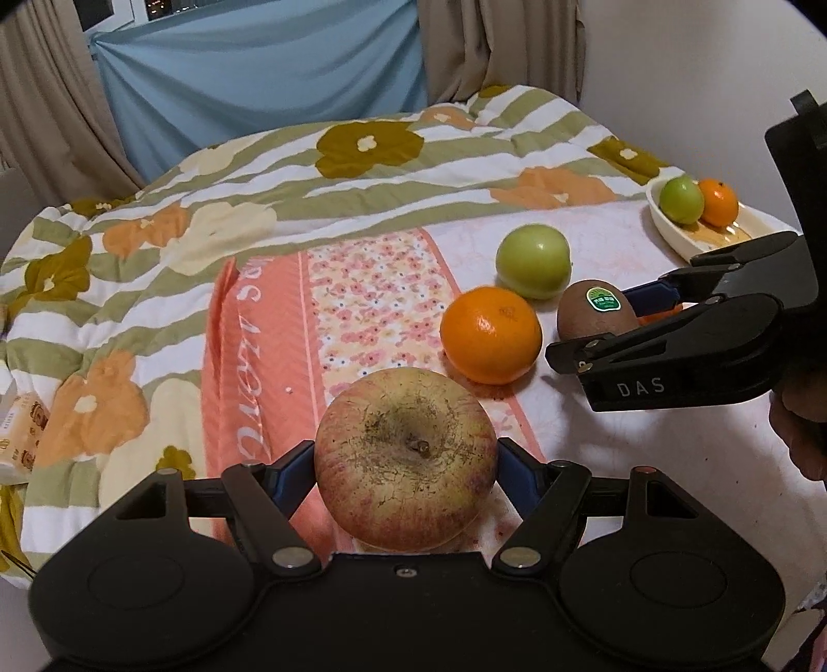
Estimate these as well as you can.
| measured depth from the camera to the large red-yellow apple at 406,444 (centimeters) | 12.6 |
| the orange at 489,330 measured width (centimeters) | 5.8 |
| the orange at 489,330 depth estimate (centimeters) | 20.4 |
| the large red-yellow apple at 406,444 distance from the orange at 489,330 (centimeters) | 10.0 |
